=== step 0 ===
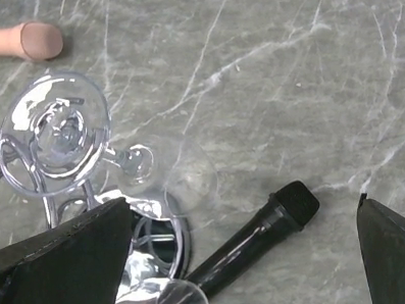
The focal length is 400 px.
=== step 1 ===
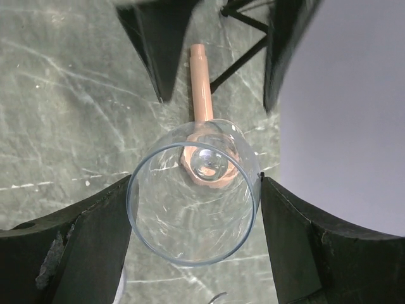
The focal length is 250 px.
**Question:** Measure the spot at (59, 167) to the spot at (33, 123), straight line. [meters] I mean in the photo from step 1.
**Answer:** 0.063 metres

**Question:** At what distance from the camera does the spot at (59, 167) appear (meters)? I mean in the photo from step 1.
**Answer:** 0.335 metres

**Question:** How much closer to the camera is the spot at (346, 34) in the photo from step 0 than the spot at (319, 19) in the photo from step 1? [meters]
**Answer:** 0.078 metres

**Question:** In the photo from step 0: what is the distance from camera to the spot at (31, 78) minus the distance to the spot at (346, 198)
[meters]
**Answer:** 0.148 metres

